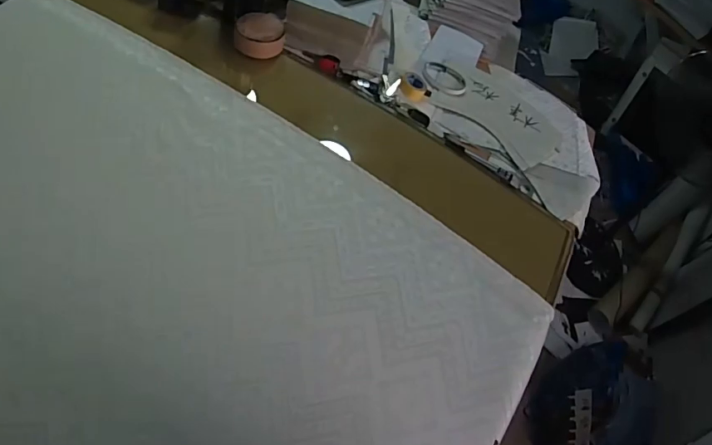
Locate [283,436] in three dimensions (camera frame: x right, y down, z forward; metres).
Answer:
(-0.072, 0.249, 0.553)

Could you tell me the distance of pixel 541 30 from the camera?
3.017 m

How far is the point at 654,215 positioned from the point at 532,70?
0.875 m

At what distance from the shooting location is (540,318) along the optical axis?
0.736 m

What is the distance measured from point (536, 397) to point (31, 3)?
1.865 m

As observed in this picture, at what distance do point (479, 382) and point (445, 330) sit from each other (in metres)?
0.087

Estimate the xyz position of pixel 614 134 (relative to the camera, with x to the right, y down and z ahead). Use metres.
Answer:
(1.416, -0.438, 2.450)

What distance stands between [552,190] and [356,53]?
1.462 feet

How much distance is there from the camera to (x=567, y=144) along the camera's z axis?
99.3 centimetres

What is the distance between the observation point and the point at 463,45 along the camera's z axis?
3.640ft

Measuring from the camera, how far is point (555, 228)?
2.842 ft

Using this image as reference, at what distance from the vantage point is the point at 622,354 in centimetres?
164.8

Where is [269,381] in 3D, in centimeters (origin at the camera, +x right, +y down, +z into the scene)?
(-9.7, 19.0, 58.4)

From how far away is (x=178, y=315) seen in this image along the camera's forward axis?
1.931 feet

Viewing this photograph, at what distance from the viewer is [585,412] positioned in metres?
1.512

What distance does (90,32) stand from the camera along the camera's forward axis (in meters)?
0.797
